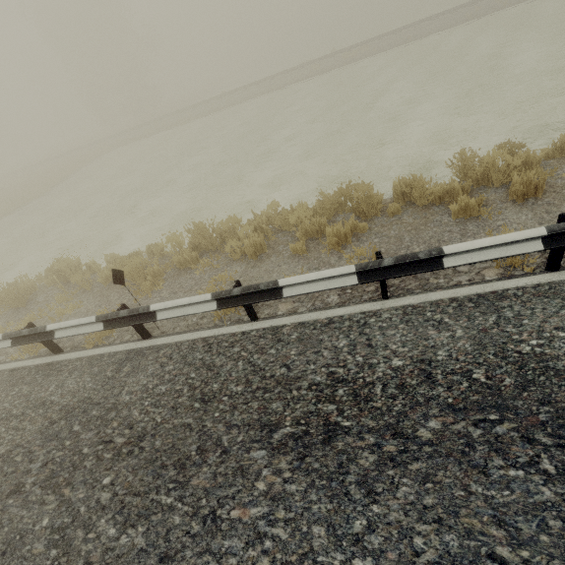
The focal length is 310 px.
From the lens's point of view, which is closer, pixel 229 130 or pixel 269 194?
pixel 269 194

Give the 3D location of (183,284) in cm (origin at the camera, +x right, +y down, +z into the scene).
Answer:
(-210, 5, 667)

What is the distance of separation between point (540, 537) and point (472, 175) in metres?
5.79

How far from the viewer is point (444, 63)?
18.8 m

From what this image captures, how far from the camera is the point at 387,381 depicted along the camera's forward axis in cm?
335

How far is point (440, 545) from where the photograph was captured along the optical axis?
2216mm

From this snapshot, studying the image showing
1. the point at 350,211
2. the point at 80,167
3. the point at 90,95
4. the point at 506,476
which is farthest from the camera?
the point at 90,95

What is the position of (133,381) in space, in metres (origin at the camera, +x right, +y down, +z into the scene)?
(-2.17, 1.44, 4.55)

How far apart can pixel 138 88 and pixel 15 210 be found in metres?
26.7

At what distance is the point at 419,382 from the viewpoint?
3229 millimetres

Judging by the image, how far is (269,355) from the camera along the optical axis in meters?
4.15

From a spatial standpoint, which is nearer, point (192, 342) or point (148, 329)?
point (192, 342)

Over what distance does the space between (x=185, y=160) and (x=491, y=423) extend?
2017cm

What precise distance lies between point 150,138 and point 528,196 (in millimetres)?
34462

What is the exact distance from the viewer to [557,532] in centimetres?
210

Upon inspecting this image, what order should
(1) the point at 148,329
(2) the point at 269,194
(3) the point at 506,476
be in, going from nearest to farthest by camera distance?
1. (3) the point at 506,476
2. (1) the point at 148,329
3. (2) the point at 269,194

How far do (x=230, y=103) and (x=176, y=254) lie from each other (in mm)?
28104

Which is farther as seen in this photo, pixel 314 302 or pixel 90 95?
pixel 90 95

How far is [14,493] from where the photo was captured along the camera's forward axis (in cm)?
361

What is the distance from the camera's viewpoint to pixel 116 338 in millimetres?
5856

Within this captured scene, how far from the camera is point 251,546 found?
2.54 m

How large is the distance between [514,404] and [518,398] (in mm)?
77
